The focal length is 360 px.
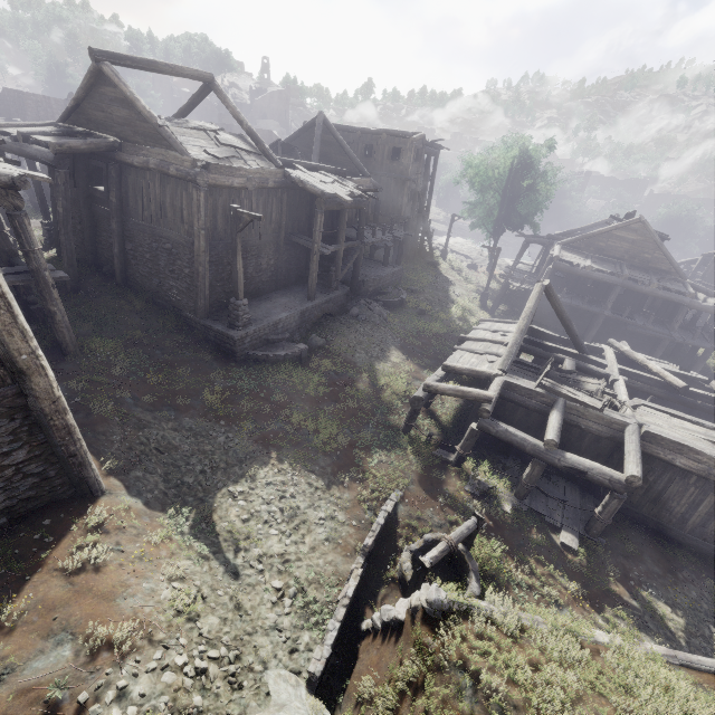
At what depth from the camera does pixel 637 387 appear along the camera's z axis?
17.1 metres

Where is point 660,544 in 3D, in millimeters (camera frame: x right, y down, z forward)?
(10254, 6326, 12086)

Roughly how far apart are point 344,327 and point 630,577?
50.1ft

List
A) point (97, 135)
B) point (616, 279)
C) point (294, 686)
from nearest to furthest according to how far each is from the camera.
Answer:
point (294, 686) → point (97, 135) → point (616, 279)

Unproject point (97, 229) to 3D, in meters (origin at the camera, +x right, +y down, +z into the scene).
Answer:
(-12.12, -5.97, 16.69)

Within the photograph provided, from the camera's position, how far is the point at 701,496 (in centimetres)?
1169

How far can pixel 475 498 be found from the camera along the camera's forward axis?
1218cm

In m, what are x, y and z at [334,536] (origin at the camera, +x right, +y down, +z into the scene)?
(-0.63, 4.97, 9.91)

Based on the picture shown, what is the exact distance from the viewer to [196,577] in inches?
298

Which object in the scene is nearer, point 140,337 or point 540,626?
point 540,626

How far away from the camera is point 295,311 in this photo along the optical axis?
17.2 meters

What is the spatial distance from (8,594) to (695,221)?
84.4 meters

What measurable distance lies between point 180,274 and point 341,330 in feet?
27.1

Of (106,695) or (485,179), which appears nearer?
(106,695)

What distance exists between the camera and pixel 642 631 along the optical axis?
939cm

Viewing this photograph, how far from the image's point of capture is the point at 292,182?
17156mm

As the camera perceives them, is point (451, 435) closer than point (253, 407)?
No

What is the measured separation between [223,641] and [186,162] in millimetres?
14610

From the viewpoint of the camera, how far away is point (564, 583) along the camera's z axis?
33.2 ft

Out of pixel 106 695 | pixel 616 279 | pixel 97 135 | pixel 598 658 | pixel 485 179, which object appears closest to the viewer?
pixel 106 695

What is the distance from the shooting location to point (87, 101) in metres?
14.5

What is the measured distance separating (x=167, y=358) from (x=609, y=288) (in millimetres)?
29475

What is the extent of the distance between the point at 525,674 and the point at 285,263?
18310 millimetres
